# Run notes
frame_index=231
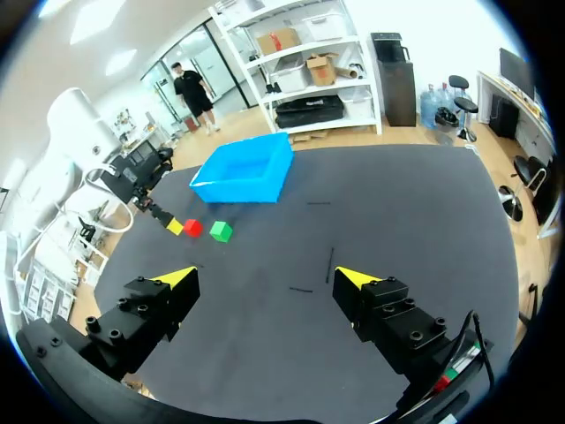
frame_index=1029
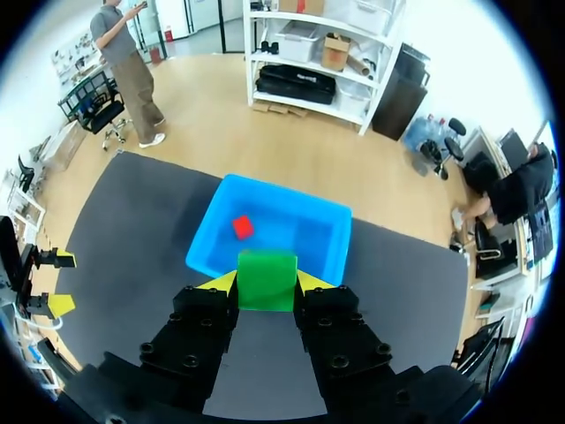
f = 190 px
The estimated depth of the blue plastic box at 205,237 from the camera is 10.9in.
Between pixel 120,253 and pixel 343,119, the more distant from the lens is pixel 343,119.
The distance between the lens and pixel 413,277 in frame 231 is 7.5in.
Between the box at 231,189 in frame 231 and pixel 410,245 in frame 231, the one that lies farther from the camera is the box at 231,189 in frame 231.
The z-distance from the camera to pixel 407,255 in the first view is 8.4in.
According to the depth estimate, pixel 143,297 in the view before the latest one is 2.3in from the camera.
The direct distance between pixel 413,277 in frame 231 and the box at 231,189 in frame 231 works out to 14.7in.
